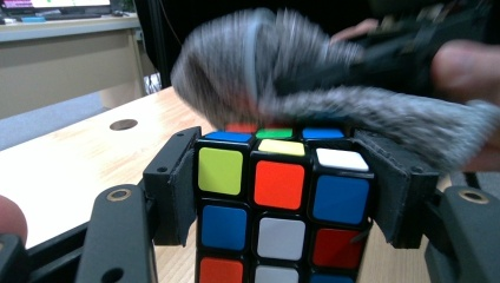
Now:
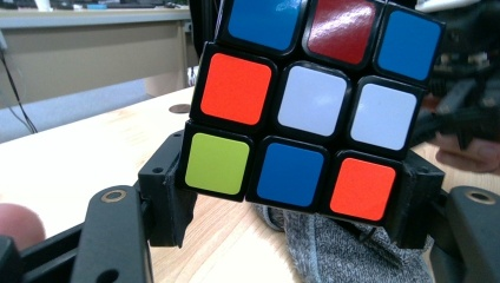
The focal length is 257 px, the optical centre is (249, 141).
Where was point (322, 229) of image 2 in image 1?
hidden
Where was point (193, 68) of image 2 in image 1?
[151, 77]
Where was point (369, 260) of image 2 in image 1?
hidden
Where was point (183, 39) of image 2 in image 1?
[135, 48]
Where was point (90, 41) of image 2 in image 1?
[29, 57]
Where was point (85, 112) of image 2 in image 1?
[35, 133]
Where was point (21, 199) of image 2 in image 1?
out of view
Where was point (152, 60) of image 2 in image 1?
[104, 72]
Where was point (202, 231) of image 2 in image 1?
hidden
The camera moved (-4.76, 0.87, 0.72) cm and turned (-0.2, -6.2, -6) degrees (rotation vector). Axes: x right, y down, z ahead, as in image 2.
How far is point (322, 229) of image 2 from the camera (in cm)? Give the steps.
Match in image 1: hidden, so can't triangulate
Estimated depth ≈ 23.4 cm
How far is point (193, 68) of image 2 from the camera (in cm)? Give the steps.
Match in image 1: (151, 77)
Lens distortion: small
Corrected for the turn = (151, 77) rotated by (0.2, 6.2, 6) degrees = (189, 70)
Parallax in x = 189 - 193 = -4 px, too small to triangulate
Estimated depth ≈ 203.6 cm
